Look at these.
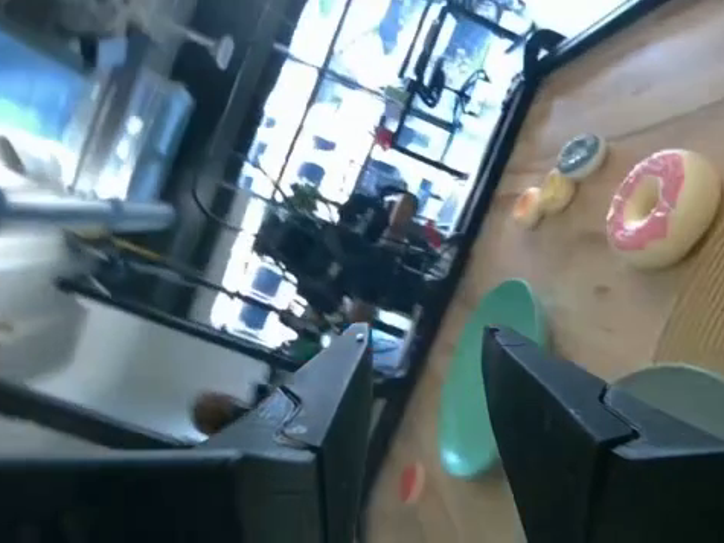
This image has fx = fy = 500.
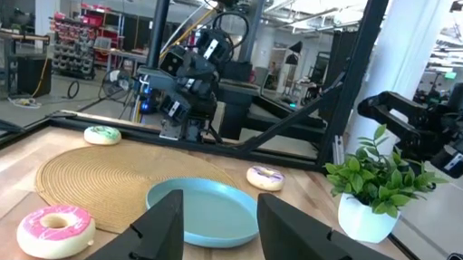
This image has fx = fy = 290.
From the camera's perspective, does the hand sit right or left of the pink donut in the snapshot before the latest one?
left
